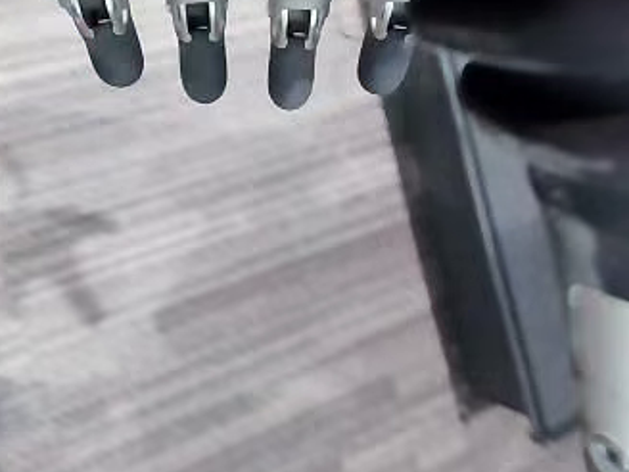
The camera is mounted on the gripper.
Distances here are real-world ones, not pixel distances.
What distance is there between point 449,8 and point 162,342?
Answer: 59.3 centimeters.
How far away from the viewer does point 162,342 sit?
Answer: 61.8 centimeters.
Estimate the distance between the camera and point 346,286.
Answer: 70.4 centimeters.
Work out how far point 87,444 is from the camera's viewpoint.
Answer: 58.6 centimeters.
